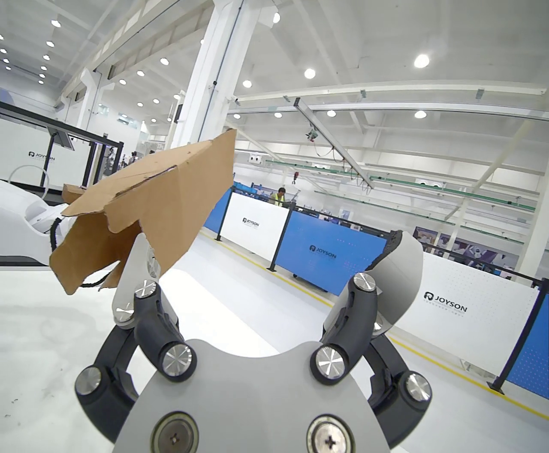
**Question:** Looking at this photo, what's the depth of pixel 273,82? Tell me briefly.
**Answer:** From where the picture was taken, pixel 273,82 is about 4.50 metres away.

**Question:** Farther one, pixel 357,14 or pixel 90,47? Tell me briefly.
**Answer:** Of pixel 357,14 and pixel 90,47, the camera is farther from pixel 90,47.

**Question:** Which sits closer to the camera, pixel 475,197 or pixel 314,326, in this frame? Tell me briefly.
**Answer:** Pixel 475,197 and pixel 314,326 differ in depth, and the closer of them is pixel 314,326.

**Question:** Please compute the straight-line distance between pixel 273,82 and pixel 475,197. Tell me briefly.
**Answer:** The real-world distance between pixel 273,82 and pixel 475,197 is approximately 4.87 metres.

